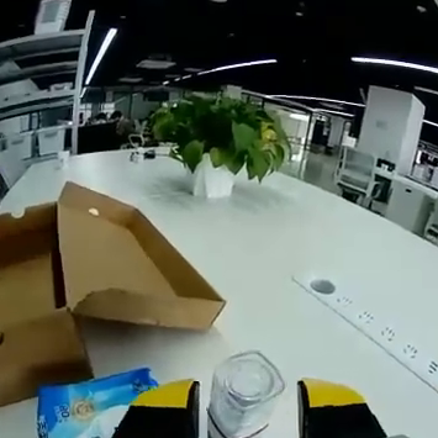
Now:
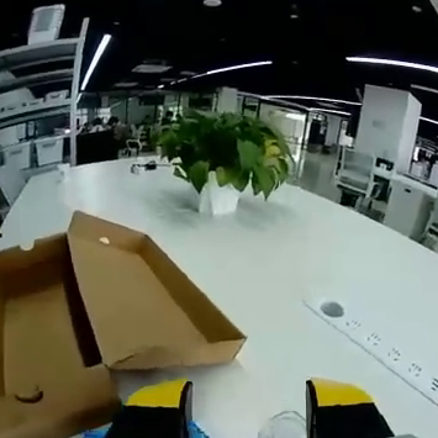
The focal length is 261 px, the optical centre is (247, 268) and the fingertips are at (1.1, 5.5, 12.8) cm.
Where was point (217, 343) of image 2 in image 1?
[191, 299]
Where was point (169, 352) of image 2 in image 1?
[140, 306]
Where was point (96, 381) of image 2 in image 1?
[60, 327]
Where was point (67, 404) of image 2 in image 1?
[31, 353]
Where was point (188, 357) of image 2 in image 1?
[163, 316]
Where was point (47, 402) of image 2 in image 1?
[10, 349]
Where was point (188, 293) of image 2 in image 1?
[171, 260]
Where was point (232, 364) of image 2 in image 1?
[210, 331]
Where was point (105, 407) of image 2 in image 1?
[73, 363]
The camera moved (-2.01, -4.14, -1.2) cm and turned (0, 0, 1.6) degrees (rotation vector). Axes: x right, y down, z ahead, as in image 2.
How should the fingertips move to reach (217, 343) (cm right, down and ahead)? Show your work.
Same point in image 1: (191, 299)
Lens distortion: small
Corrected for the turn = (191, 299) rotated by (0, 0, -1.6) degrees = (192, 301)
Shift in y = 301 - 343 = -42 px
Pixels from centre = 301 - 268 = 33 px
Depth = (focal length × move down - pixels from centre × move ahead) / shift = (261 × (-4.14) - 33 × (-1.2)) / (-42) = (-1080.54 - (-39.6)) / (-42) = -1040.94 / (-42) = 24.8 cm
Right of the camera ≈ -3.0 cm
Down from the camera ≈ 7.4 cm
From the fingertips = (right, down, depth) - fingertips = (-3.0, 7.4, 24.8) - (1.1, 5.5, 12.8) = (-4.1, 1.9, 12.0) cm
Would the fingertips close on that exact spot? no
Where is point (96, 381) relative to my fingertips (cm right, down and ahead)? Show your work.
Same point in image 1: (60, 327)
Lens distortion: too large to triangulate
Depth by eye ≈ 17.1 cm
Right of the camera ≈ -12.3 cm
Down from the camera ≈ 9.2 cm
From the fingertips = (right, down, depth) - fingertips = (-12.3, 9.2, 17.1) - (1.1, 5.5, 12.8) = (-13.4, 3.7, 4.3) cm
Would the fingertips close on that exact spot? no
